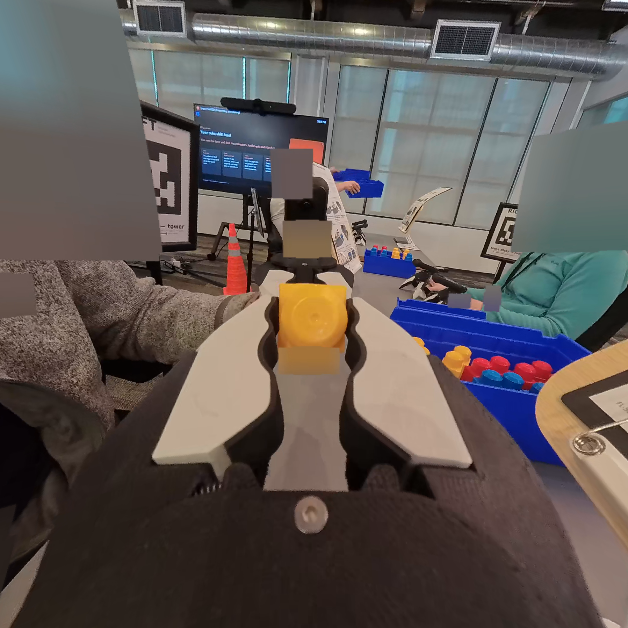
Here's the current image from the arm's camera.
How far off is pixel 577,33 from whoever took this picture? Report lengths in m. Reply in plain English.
Close to 3.49 m.
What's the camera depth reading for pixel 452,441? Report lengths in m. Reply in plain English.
Its depth is about 0.07 m.
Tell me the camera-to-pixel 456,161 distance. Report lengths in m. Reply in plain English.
It's about 4.47 m away.
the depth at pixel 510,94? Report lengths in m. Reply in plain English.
About 4.06 m from the camera.
